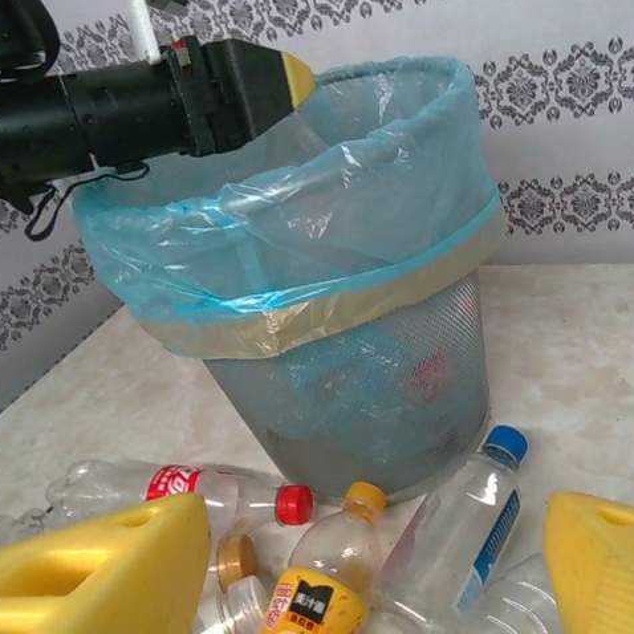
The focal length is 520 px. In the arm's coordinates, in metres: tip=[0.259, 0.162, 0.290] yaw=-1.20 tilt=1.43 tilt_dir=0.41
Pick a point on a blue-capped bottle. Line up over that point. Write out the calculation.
Blue-capped bottle: at (439, 567)
Where the gripper would land: below the image
Gap right in the image ~ -0.021 m
Gap up in the image ~ 0.129 m
Image right, in the arm's axes = (cos(yaw), sin(yaw)) = (cos(-1.20), sin(-1.20)) = (0.362, -0.932)
Image up, in the arm's axes = (-sin(yaw), cos(yaw)) = (0.932, 0.362)
Move = gap right * image right + gap up * image up = -0.021 * (0.362, -0.932) + 0.129 * (0.932, 0.362) = (0.113, 0.066) m
Goal = tip + move = (0.259, 0.162) + (0.113, 0.066) = (0.372, 0.228) m
Length of the move = sqrt(0.113**2 + 0.066**2) = 0.131 m
Lined up already (within 0.02 m)? 0.131 >= 0.02, so no
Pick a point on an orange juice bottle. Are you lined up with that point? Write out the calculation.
Orange juice bottle: at (321, 594)
Where the gripper would land: below the image
Gap right in the image ~ -0.092 m
Gap up in the image ~ 0.110 m
Image right, in the arm's axes = (cos(yaw), sin(yaw)) = (cos(-1.20), sin(-1.20)) = (0.362, -0.932)
Image up, in the arm's axes = (-sin(yaw), cos(yaw)) = (0.932, 0.362)
Move = gap right * image right + gap up * image up = -0.092 * (0.362, -0.932) + 0.110 * (0.932, 0.362) = (0.069, 0.126) m
Goal = tip + move = (0.259, 0.162) + (0.069, 0.126) = (0.328, 0.288) m
Length of the move = sqrt(0.069**2 + 0.126**2) = 0.144 m
Lined up (within 0.02 m)? 0.144 >= 0.02, so no
